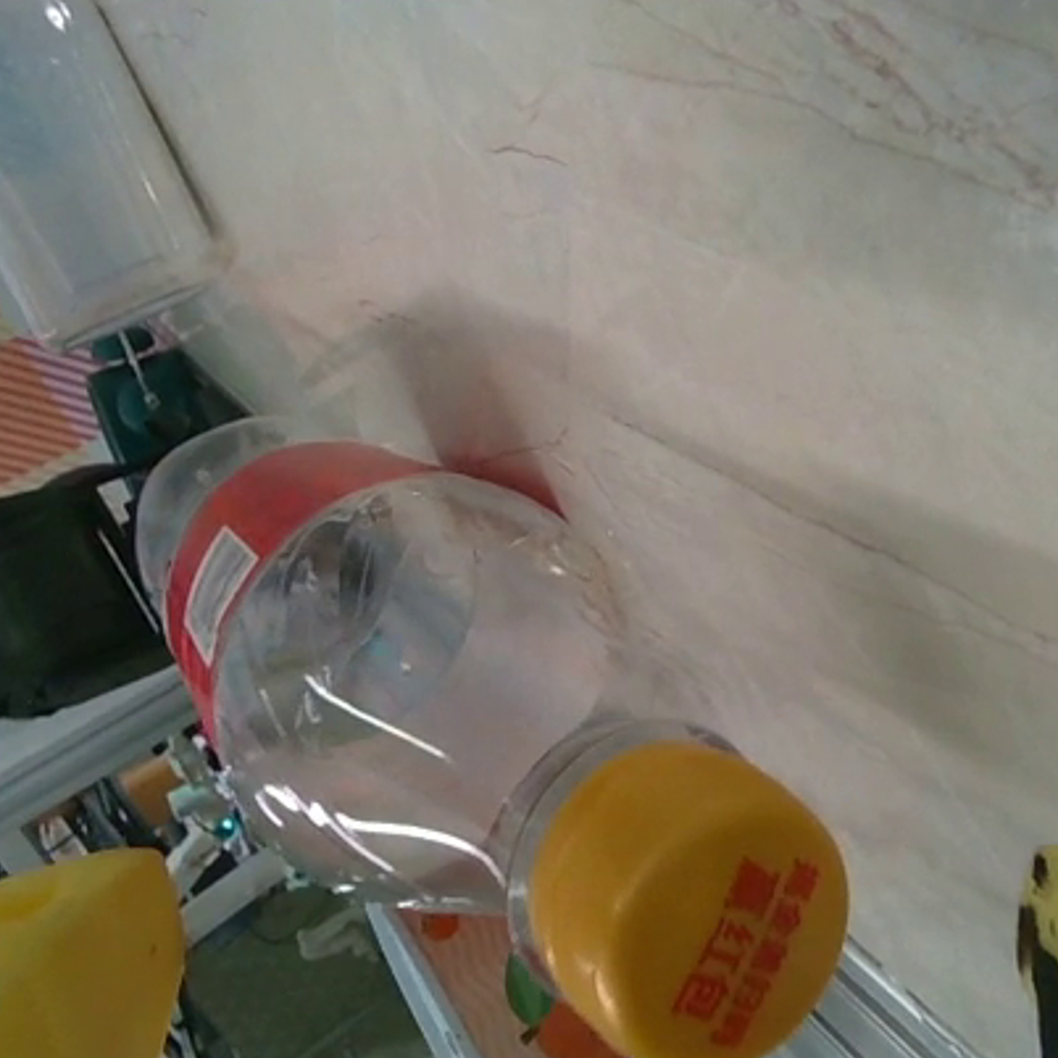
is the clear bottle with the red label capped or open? capped
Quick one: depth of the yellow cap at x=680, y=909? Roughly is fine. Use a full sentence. From the lens, the yellow cap at x=680, y=909 is about 4 inches away.
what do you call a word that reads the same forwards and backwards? it's called a palindrome, like "level".
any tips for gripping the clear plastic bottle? grip it gently around the body, since the thin plastic can dent if squeezed too hard.
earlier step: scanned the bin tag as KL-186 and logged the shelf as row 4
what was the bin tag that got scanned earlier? KL-186
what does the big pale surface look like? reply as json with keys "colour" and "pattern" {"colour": "beige-grey", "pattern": "marble-like veins"}
